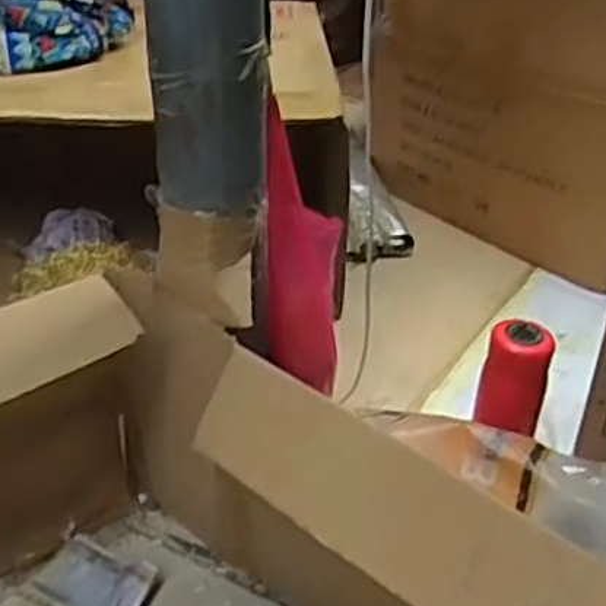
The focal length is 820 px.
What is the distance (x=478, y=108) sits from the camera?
1.322 metres

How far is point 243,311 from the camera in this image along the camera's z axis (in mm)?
692

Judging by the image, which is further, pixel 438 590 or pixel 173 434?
pixel 173 434

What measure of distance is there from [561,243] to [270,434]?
806mm

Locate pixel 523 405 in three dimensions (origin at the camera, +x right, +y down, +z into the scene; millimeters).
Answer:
(233, 108, 856)

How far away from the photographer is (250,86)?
626mm

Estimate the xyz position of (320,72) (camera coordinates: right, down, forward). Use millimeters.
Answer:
(25, -319, 1134)

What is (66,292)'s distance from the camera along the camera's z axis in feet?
2.441

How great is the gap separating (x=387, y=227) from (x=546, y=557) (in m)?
0.928

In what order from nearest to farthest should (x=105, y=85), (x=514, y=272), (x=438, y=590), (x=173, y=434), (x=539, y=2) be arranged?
1. (x=438, y=590)
2. (x=173, y=434)
3. (x=105, y=85)
4. (x=539, y=2)
5. (x=514, y=272)

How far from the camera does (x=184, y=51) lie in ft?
1.965

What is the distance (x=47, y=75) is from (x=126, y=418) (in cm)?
47.8

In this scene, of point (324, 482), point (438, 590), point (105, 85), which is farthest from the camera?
point (105, 85)

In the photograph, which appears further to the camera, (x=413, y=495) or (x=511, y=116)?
(x=511, y=116)

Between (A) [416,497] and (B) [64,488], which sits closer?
(A) [416,497]

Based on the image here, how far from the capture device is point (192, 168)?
0.652 m

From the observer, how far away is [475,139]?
1.355 m

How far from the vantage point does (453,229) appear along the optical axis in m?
1.445

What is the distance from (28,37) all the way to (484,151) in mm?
712

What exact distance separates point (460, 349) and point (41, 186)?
66.9cm

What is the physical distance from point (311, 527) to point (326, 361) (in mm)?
242

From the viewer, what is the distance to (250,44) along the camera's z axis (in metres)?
0.605

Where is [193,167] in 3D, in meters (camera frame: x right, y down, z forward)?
(-0.085, -0.106, 0.651)
